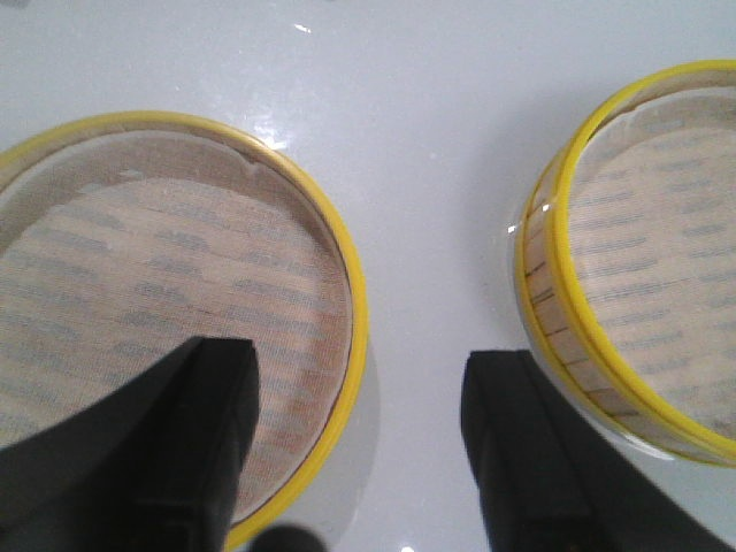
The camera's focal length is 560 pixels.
**Question:** From the camera's point of view, is the spot at x=569, y=321 or the spot at x=202, y=514 farther away? Answer in a sentence.
**Answer:** It would be the spot at x=569, y=321.

**Question:** Can you measure the spot at x=56, y=358 to the spot at x=569, y=321, in centimetres? Roughly is fine. Tell me briefly.
**Answer:** Best guess: 27 cm.

**Question:** At what distance from the camera does the spot at x=587, y=467 appear, in centimetres? Roughly is fine. Answer in a sentence.
**Answer:** The camera is 8 cm from the spot at x=587, y=467.

